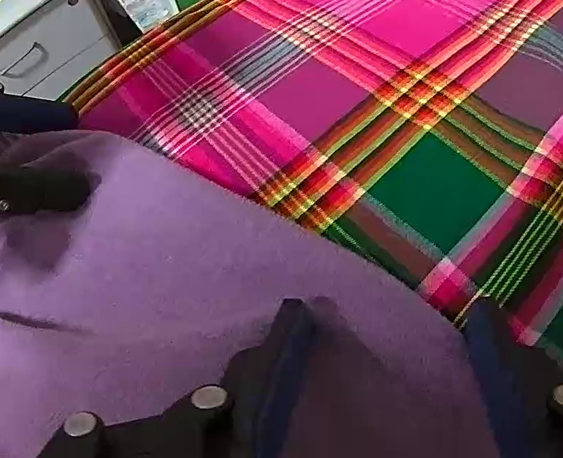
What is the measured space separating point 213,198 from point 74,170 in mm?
71

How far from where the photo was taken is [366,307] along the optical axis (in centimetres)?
12.3

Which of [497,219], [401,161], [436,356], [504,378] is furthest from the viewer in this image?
[401,161]

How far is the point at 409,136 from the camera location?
0.16m

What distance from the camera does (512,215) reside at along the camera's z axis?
131 mm

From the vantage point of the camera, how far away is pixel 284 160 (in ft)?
0.55

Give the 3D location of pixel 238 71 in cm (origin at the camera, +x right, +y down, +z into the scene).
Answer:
(-2.2, -7.2, 20.0)

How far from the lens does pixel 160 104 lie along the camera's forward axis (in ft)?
0.66

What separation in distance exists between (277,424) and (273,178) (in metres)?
0.10

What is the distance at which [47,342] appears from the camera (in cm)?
14.5

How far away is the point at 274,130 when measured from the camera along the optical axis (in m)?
0.17

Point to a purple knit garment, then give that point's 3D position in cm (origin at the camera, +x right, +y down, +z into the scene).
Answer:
[139, 266], at (-5.0, 1.4, 15.1)

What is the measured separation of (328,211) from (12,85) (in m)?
0.90

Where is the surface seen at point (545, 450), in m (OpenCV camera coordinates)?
(0.041, 0.039, 0.059)

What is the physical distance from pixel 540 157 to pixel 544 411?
0.10 metres

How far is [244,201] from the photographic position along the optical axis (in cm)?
15.2

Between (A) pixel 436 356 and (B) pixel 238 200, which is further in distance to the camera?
(B) pixel 238 200

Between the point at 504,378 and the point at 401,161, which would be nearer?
the point at 504,378
